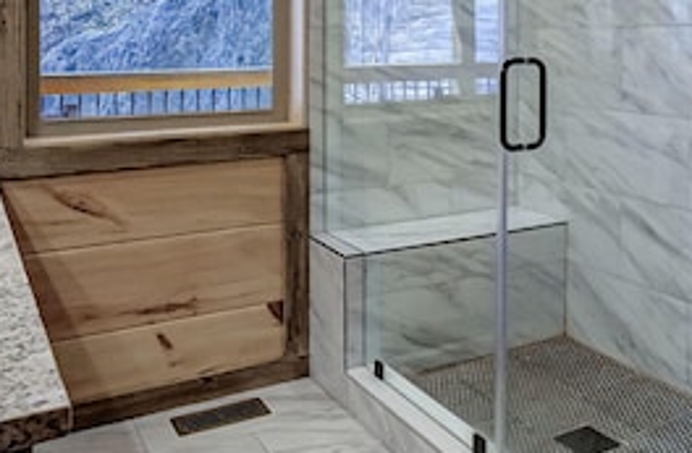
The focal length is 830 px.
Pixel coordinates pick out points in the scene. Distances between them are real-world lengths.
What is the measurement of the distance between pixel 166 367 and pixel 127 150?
733 mm

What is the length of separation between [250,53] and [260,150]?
358mm

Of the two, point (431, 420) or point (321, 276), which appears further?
point (321, 276)

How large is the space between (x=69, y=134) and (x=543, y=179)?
65.7 inches

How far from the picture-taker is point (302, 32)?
113 inches

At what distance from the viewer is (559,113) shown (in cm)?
301

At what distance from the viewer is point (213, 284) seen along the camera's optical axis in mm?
2909

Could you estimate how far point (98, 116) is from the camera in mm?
2738

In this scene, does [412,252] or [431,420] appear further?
[412,252]

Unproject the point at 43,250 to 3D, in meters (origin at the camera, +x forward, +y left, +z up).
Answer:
(2.66, 0.91, -0.06)

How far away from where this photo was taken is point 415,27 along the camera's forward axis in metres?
3.00

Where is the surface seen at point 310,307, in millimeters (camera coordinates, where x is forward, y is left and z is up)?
(3053, 117, -278)

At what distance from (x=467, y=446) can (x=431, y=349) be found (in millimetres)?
653

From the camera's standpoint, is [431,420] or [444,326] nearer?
[431,420]

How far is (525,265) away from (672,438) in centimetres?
75

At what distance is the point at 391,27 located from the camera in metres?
2.99

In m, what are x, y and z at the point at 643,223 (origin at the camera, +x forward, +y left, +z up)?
(2.77, -1.02, 0.01)

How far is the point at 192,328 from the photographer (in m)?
2.90

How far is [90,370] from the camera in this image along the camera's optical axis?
109 inches

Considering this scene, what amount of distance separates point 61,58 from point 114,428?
1.17 meters

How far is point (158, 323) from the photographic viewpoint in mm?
2848
